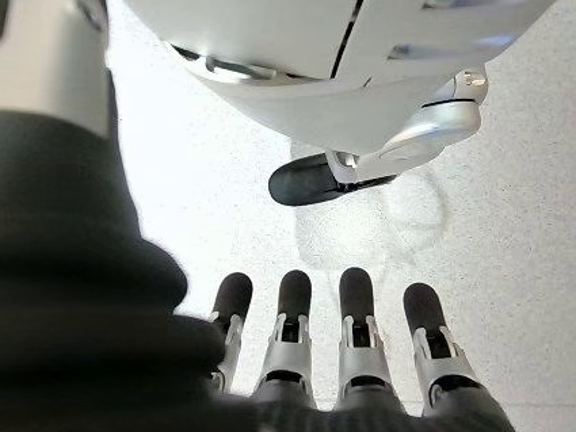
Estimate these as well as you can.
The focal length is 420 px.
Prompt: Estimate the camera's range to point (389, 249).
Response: The distance from the camera to point (389, 249) is 61.5 centimeters.

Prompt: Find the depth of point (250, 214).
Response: Point (250, 214) has a depth from the camera of 63.3 centimeters.

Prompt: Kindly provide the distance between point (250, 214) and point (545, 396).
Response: The 3D distance between point (250, 214) and point (545, 396) comes to 50.4 centimeters.

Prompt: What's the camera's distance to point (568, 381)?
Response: Point (568, 381) is at a depth of 61.5 centimeters.

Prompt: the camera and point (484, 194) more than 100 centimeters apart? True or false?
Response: False

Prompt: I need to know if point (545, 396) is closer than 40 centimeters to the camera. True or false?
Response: False

